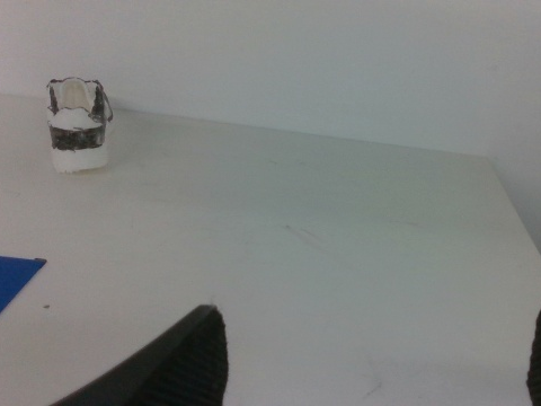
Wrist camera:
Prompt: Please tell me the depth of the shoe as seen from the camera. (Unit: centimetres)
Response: Measured from the camera, the shoe is 45.8 centimetres away.

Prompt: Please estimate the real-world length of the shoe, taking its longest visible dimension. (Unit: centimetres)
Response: Measured end to end, the shoe is approximately 8.5 centimetres.

